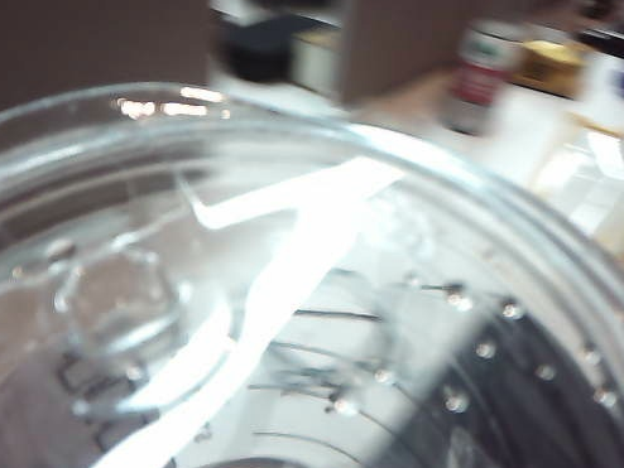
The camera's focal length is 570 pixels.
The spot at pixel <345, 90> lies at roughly 76.3 cm from the camera.
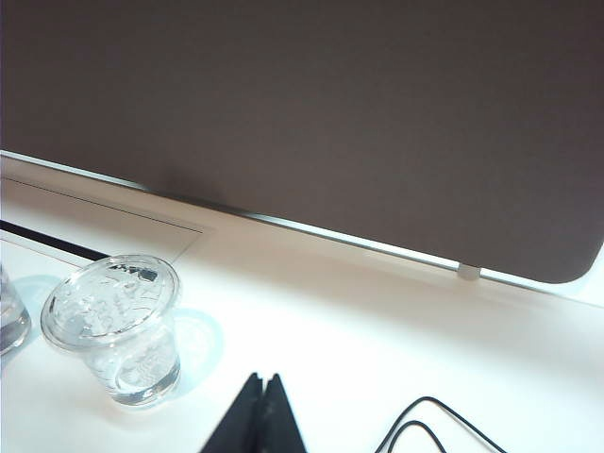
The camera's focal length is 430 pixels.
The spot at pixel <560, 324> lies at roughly 42.0 cm from the camera.
